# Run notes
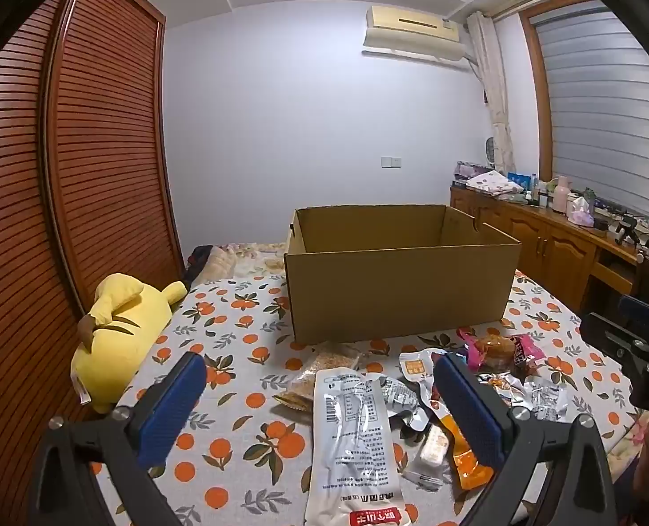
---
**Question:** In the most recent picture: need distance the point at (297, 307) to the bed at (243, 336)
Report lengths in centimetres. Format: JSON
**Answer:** {"value_cm": 10.3}

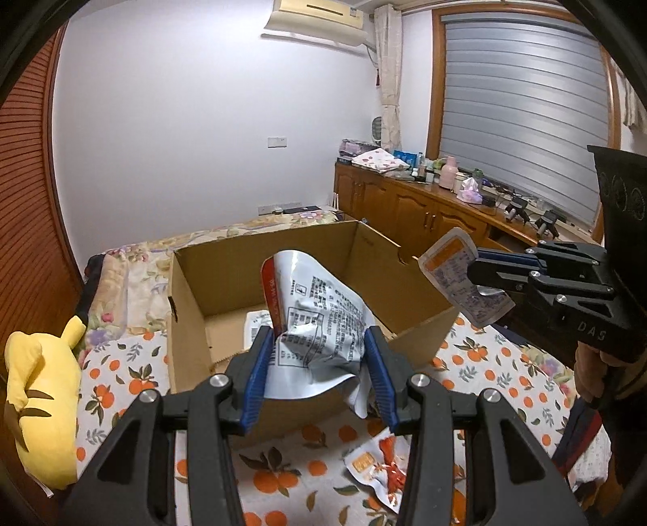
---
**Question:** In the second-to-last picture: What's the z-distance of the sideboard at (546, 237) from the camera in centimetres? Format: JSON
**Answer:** {"value_cm": 118.6}

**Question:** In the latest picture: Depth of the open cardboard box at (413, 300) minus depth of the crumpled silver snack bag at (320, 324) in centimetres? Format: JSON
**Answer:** {"value_cm": 23.1}

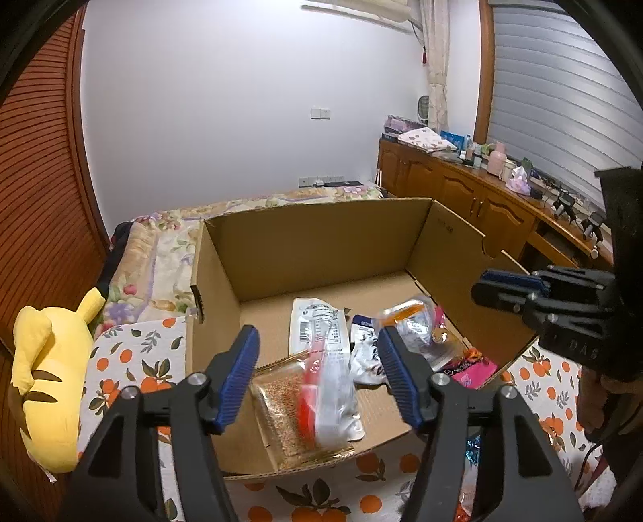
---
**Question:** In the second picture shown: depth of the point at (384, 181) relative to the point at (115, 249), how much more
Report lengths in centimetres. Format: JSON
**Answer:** {"value_cm": 83.5}

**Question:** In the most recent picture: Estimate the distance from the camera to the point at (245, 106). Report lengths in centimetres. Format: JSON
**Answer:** {"value_cm": 149.3}

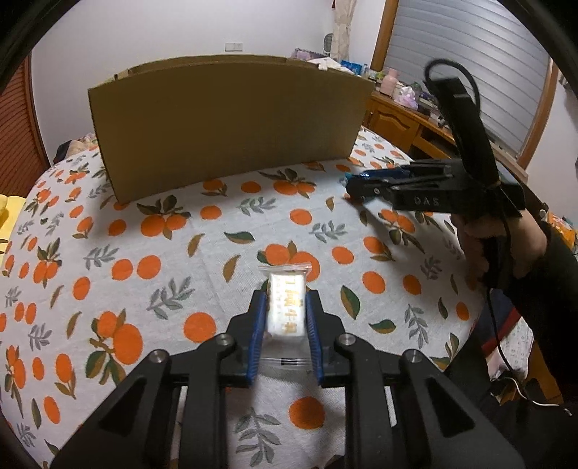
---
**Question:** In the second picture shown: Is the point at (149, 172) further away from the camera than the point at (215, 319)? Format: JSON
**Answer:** {"value": true}

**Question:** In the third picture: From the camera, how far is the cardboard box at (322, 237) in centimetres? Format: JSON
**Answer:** {"value_cm": 30.1}

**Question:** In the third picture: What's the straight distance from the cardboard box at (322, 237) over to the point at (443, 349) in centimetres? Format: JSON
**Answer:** {"value_cm": 19.4}

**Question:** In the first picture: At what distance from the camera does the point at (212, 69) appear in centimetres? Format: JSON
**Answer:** {"value_cm": 166.9}

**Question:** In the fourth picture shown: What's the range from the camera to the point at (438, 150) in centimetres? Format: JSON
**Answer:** {"value_cm": 99.5}

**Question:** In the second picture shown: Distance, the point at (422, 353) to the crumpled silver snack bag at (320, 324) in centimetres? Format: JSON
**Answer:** {"value_cm": 22.6}

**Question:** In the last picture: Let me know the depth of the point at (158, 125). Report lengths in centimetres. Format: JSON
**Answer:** {"value_cm": 14.4}

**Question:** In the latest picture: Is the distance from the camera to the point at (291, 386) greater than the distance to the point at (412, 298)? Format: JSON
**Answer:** {"value": false}

